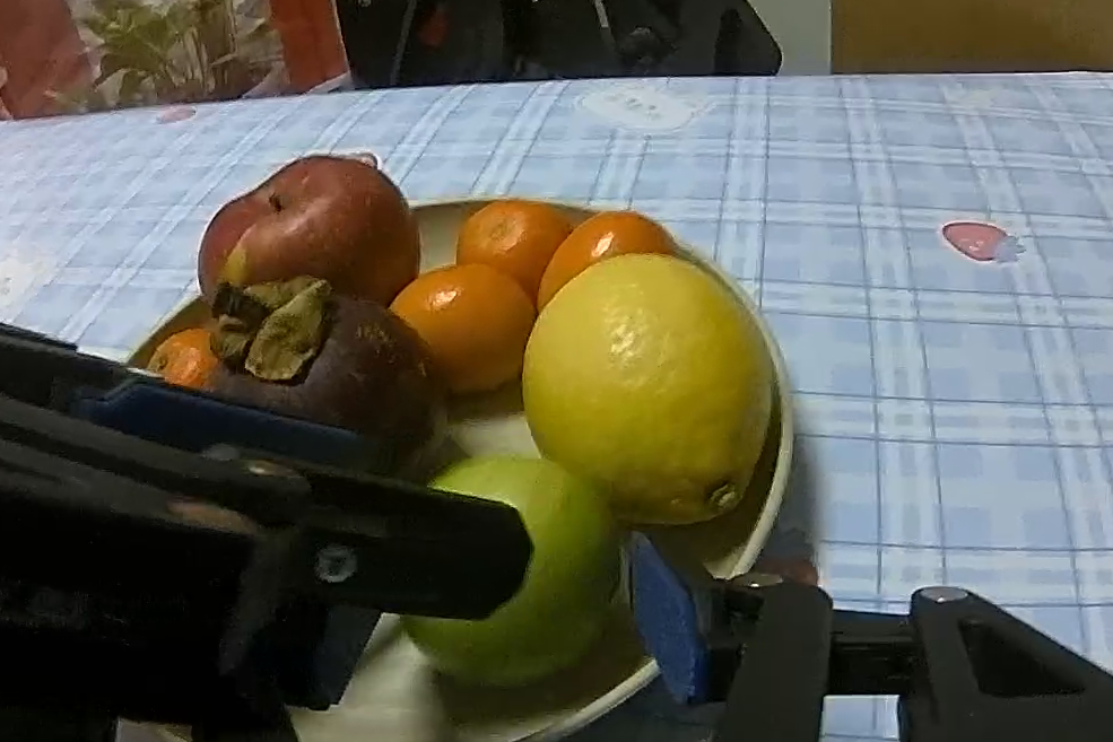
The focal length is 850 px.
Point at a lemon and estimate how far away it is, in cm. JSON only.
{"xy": [650, 368], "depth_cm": 16.2}
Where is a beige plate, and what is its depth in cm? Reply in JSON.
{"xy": [398, 715], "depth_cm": 16.2}
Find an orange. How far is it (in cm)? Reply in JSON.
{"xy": [467, 312], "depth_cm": 21.7}
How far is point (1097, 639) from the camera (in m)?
0.146
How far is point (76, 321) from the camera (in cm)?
31.5
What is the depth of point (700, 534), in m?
0.174
